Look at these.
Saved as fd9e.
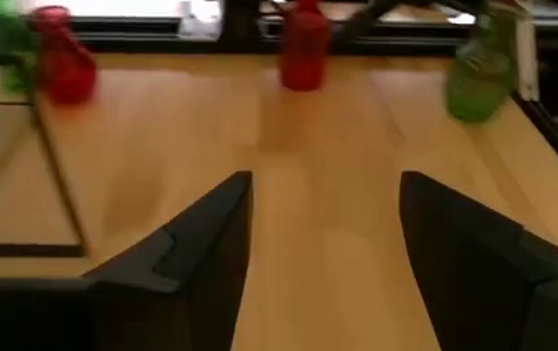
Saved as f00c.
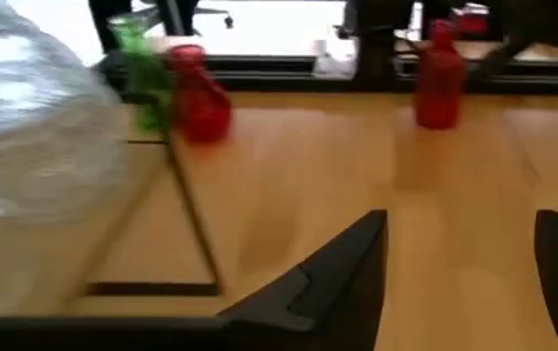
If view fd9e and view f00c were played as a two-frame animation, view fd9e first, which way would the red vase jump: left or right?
right
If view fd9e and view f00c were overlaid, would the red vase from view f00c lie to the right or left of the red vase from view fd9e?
right
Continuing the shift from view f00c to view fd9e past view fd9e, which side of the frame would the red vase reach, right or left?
left
